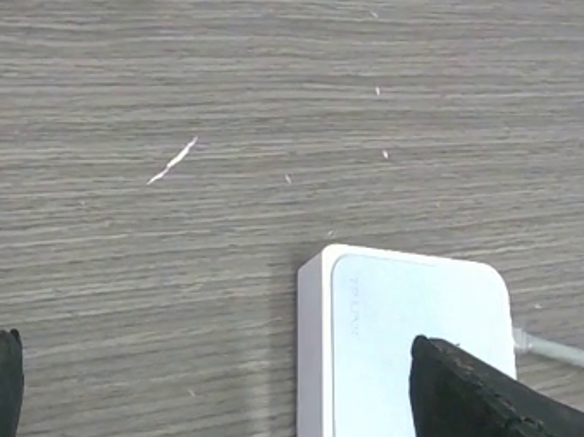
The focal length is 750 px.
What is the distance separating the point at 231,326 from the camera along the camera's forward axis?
243 millimetres

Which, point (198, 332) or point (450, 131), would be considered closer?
point (198, 332)

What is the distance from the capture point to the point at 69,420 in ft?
0.700

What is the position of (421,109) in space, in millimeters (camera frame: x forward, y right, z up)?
(305, 50, 43)

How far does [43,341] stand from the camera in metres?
0.219

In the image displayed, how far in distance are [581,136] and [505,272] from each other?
0.081 metres

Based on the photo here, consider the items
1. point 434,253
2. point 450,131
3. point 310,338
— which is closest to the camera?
point 310,338

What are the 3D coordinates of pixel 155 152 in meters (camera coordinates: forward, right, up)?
(0.256, -0.047, 0.023)

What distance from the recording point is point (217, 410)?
231 mm

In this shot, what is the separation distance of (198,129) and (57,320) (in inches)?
3.35

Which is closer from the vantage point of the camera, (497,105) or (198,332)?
(198,332)

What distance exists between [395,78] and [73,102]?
0.423 feet

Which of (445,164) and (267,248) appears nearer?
(267,248)

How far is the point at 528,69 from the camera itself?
33.5cm

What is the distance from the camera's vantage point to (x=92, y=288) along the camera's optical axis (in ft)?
0.756

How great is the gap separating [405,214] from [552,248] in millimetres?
65

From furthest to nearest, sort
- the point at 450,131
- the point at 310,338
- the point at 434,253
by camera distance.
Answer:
the point at 450,131
the point at 434,253
the point at 310,338

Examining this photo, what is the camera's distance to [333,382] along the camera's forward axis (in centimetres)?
22.5

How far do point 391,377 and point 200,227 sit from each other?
8.0cm

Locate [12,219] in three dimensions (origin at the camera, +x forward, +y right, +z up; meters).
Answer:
(0.229, -0.088, 0.000)

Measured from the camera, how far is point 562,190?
0.317m

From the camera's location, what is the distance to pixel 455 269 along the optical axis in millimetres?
256

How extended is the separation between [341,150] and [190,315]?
0.292ft
